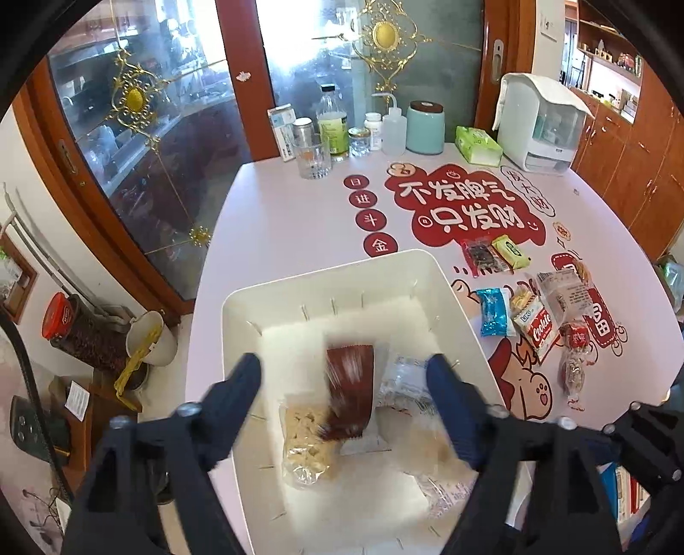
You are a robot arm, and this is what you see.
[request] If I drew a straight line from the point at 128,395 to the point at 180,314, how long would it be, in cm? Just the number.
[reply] 51.8
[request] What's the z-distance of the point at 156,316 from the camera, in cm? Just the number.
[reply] 102.5
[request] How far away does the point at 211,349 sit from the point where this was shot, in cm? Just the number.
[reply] 32.2
